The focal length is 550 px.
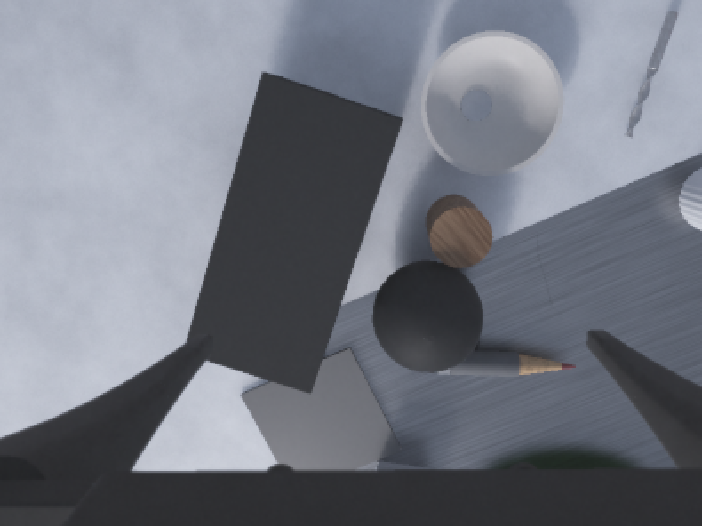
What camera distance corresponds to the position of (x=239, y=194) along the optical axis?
12.05 inches

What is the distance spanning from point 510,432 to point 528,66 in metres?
0.246

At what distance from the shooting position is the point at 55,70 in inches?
13.67

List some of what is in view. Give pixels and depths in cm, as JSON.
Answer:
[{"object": "marker", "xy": [503, 365], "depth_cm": 36.2}, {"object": "ball", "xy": [427, 317], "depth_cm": 30.5}, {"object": "cylinder", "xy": [457, 231], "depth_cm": 31.1}, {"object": "tile", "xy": [324, 418], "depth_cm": 39.7}, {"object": "bowl", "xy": [510, 93], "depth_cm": 32.6}, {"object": "box", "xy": [292, 230], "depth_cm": 30.9}]

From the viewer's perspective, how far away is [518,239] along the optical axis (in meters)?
0.354

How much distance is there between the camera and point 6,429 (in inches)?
16.56

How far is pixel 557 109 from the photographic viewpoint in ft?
1.022

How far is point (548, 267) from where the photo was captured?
0.358m

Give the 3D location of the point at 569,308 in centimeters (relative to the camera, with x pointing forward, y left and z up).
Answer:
(36.4, -14.6, -2.9)

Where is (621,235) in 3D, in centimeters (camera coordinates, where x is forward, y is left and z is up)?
(34.8, -17.5, 1.8)

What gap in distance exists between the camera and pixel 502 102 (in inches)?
12.90

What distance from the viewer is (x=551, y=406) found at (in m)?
0.385
